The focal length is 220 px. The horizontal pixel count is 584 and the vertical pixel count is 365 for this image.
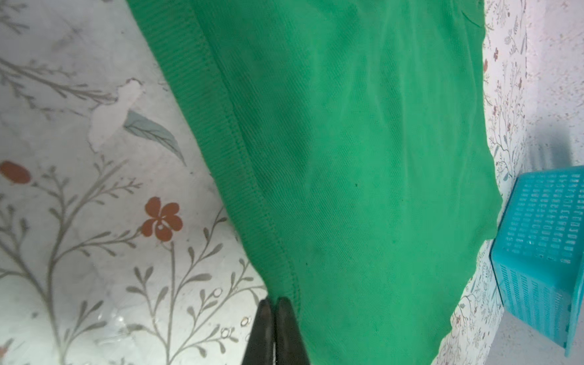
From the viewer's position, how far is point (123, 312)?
0.095 m

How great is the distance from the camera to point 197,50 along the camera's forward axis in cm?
9.7

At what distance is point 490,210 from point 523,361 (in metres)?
0.484

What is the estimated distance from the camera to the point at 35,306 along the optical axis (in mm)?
77

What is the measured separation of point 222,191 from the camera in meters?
0.114

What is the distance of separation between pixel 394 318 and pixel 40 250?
0.260 metres

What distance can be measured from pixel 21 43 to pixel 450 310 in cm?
47.0

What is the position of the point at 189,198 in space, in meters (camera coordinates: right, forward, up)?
(-0.051, 0.107, -0.007)

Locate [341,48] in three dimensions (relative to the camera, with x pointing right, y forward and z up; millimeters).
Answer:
(28, 132, 73)

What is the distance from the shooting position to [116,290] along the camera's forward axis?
0.093m

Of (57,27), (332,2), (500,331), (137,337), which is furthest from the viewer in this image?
(500,331)

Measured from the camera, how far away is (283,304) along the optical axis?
8.5cm

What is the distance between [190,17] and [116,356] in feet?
0.480

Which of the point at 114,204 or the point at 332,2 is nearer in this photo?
the point at 114,204

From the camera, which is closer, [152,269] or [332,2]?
[152,269]

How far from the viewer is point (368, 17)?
14.1cm

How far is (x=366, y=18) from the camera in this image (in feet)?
0.458

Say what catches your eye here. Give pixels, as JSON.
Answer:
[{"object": "turquoise mesh basket", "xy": [559, 249]}]
